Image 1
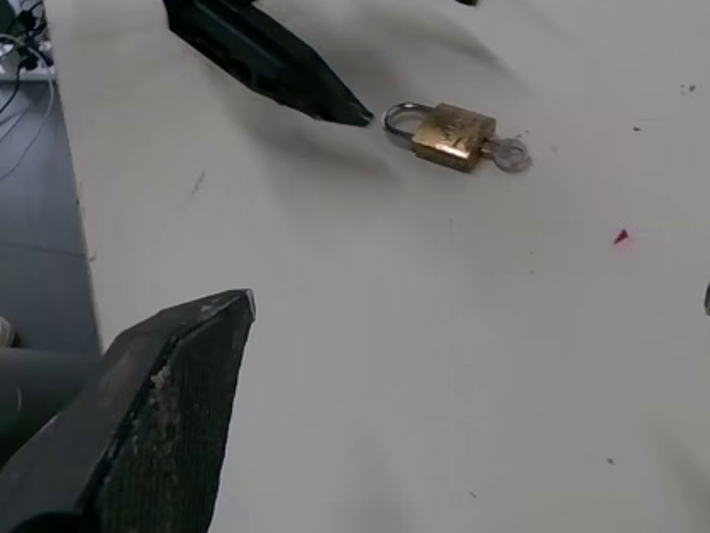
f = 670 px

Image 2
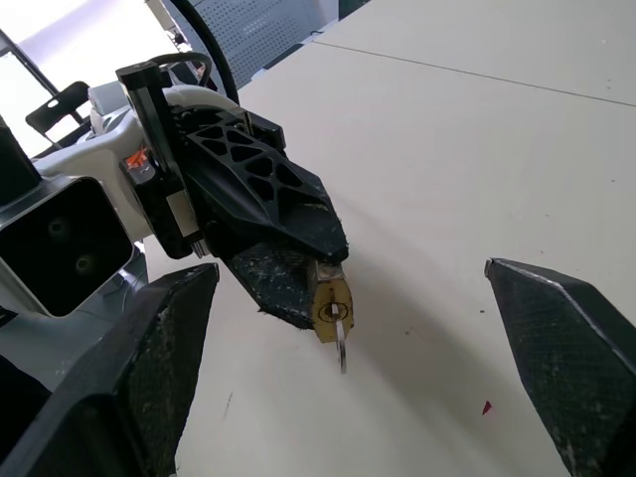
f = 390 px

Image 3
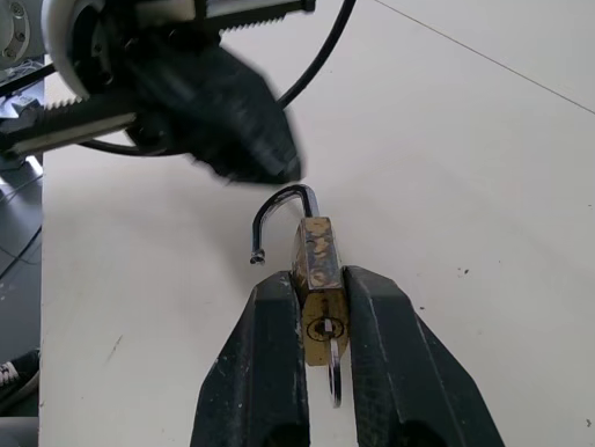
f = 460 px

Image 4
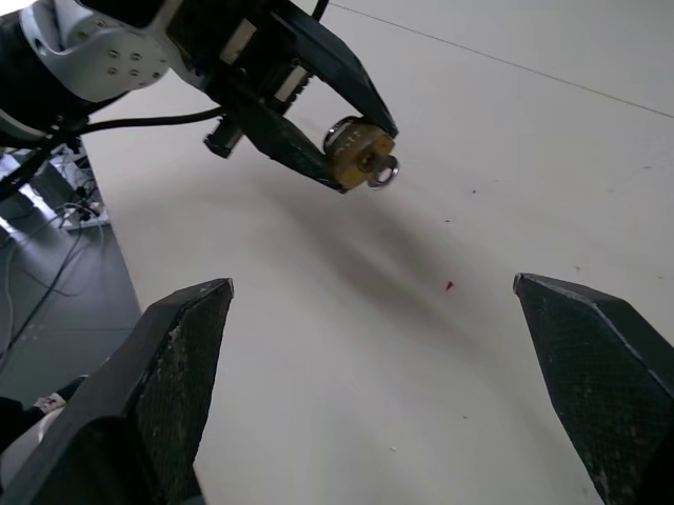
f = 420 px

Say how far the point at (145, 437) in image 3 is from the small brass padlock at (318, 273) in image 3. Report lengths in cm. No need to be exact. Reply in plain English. I get 16 cm.
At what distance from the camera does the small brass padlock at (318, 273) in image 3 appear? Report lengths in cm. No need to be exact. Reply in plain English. Roughly 9 cm from the viewpoint.
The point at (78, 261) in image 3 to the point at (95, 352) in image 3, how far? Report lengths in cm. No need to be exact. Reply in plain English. approx 8 cm
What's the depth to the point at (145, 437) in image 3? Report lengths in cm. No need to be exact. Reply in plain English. Somewhere near 21 cm.
